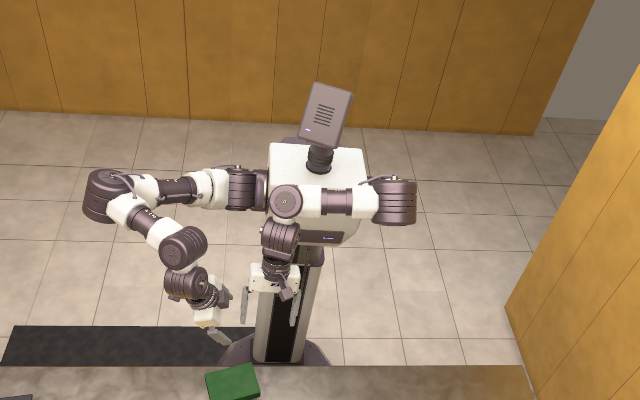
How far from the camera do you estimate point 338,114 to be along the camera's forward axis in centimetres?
134.4

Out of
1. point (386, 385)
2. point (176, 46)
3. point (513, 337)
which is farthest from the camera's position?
point (176, 46)

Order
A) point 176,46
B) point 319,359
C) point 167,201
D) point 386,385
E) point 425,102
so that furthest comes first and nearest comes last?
point 425,102 → point 176,46 → point 319,359 → point 386,385 → point 167,201

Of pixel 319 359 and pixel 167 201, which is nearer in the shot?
pixel 167 201

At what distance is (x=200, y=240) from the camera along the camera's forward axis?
1.199 m

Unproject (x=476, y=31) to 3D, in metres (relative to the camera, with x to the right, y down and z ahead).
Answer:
(0.992, -1.069, 3.659)

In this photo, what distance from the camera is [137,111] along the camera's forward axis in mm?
3911

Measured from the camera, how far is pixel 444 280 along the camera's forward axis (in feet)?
10.474

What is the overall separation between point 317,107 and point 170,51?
255.2 centimetres

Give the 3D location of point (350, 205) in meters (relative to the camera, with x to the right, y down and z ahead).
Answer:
(0.064, 0.012, 1.208)

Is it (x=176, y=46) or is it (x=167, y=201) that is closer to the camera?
(x=167, y=201)

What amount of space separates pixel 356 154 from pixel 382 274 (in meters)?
1.702

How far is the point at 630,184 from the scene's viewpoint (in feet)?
6.917

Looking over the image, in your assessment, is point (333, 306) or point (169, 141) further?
point (169, 141)

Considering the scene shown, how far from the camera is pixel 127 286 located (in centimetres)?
293.3

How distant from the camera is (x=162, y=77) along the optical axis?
12.275 ft

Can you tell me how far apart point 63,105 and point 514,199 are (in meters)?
3.038

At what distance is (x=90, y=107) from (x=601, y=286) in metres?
3.234

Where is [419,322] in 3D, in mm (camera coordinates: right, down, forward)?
(512, 631, 2971)

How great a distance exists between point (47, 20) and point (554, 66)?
10.597ft

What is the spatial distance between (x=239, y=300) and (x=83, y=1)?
1971mm

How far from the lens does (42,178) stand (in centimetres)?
341.8

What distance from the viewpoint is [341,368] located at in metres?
1.752
